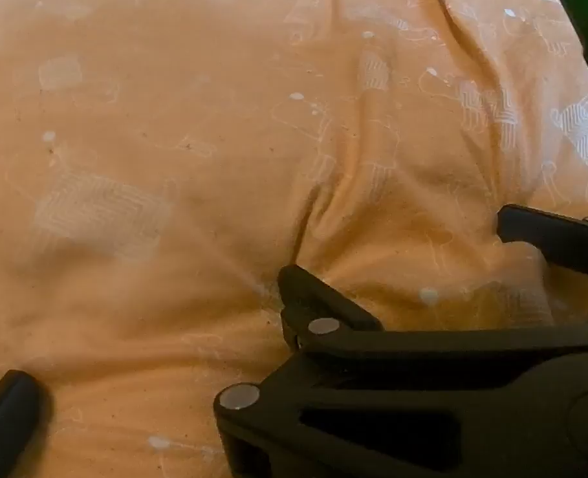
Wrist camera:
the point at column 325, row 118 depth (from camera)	132 mm
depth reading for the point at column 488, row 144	145 mm
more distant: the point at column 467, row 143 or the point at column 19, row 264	the point at column 467, row 143
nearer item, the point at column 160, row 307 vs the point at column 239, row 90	the point at column 160, row 307
